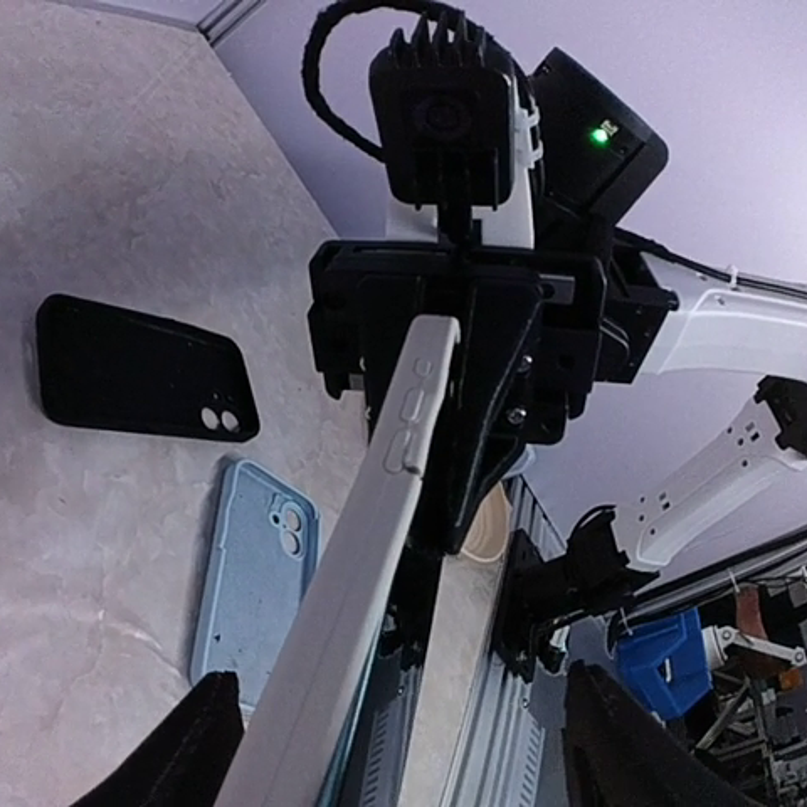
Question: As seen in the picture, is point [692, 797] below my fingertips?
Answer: Yes.

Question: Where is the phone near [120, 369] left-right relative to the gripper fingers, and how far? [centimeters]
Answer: The sideways correction needed to align the end effector with the phone near [120, 369] is 15.4cm to the left.

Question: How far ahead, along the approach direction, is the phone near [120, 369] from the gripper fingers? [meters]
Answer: Ignoring sideways offset, the phone near [120, 369] is ahead of the fingertips along the gripper's pointing direction by 0.222m.

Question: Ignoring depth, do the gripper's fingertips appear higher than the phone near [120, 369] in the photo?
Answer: No.

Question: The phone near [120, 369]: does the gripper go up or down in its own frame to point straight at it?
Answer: In the end effector's frame, pointing straight at the phone near [120, 369] requires the gripper to move down.

